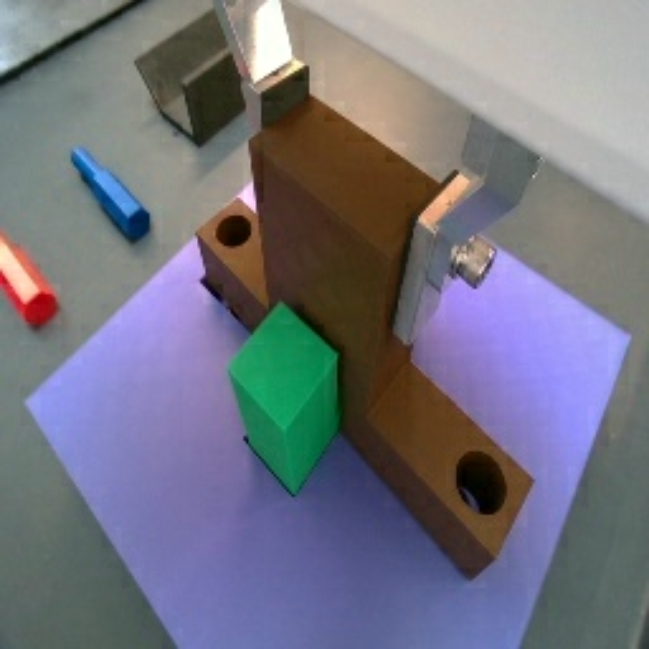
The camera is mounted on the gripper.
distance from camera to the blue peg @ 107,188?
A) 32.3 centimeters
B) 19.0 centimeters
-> A)
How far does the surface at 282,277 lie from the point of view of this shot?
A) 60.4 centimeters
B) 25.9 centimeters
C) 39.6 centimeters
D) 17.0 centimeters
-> D)
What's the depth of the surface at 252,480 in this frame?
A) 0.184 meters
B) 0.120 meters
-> A)
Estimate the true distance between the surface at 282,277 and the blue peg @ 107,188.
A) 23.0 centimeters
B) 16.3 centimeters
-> A)
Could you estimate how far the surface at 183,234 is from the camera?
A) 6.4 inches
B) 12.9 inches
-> B)
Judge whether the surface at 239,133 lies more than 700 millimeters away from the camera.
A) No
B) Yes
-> A)
